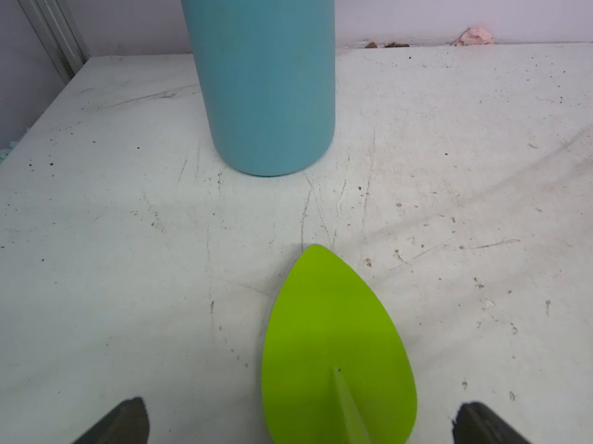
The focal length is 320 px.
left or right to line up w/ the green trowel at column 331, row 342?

right

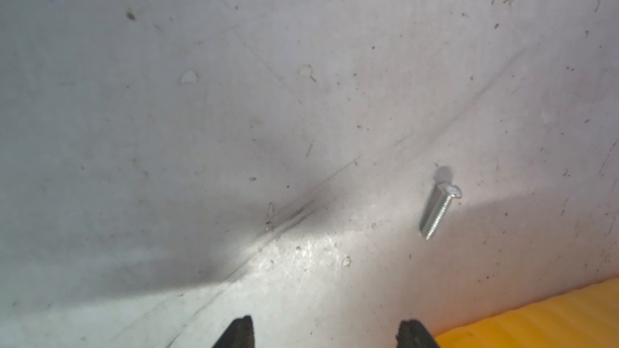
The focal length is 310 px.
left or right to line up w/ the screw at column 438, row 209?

right

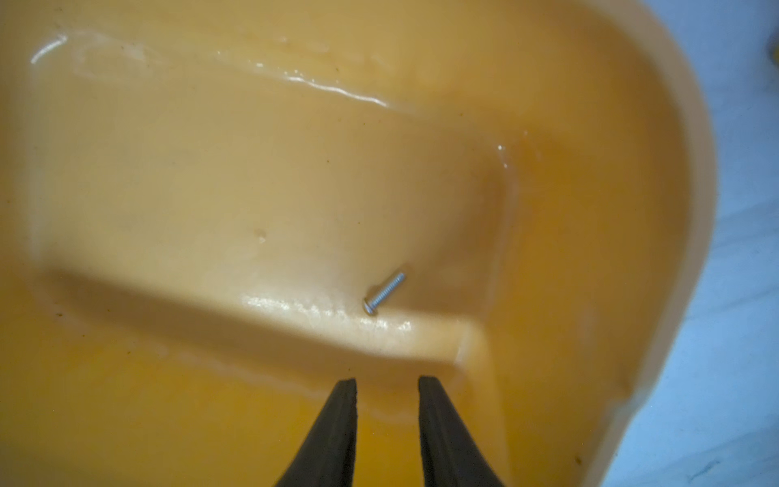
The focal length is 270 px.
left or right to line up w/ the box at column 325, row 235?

left

